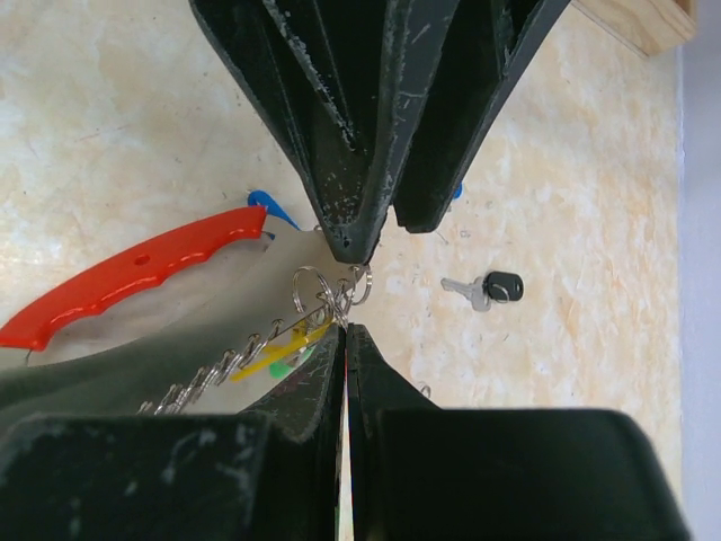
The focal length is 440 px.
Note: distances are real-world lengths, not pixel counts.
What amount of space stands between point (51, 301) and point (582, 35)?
1.647 ft

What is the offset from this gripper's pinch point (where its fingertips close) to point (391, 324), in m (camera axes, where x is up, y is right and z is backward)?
(-0.012, 0.024, -0.136)

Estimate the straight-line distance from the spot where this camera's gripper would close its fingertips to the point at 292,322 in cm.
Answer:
2.2

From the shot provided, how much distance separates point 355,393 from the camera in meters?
0.088

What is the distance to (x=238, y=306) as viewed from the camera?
0.547ft

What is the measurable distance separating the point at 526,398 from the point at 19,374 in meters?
0.338

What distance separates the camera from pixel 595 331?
42.7 cm

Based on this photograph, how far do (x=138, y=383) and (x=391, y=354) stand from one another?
6.33 inches

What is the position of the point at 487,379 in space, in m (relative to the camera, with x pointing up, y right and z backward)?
(-0.080, 0.097, -0.335)

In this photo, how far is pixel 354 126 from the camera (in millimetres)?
98

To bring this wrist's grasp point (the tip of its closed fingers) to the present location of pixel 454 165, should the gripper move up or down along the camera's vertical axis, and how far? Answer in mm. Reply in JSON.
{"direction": "up", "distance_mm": 50}

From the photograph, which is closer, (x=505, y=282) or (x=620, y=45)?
(x=505, y=282)

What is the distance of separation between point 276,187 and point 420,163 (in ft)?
0.431

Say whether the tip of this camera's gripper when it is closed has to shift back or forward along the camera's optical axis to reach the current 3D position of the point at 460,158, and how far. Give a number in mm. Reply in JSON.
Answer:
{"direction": "back", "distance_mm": 29}

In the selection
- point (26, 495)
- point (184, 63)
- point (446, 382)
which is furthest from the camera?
point (446, 382)

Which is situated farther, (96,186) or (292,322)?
(96,186)

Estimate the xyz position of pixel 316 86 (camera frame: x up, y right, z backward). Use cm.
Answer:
(4.1, -1.0, -9.5)

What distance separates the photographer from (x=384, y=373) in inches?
3.87

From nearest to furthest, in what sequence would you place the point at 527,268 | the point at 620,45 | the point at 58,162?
the point at 58,162, the point at 527,268, the point at 620,45

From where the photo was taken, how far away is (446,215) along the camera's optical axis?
0.318 meters

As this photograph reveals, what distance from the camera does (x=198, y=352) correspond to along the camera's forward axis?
161mm

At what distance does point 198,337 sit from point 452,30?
0.428 ft

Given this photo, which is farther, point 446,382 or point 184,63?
point 446,382

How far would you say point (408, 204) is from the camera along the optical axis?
0.139m

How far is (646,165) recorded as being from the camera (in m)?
0.505

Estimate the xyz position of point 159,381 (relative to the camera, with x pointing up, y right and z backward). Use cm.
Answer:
(-3.9, -7.3, -15.9)

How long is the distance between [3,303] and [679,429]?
66.6 centimetres
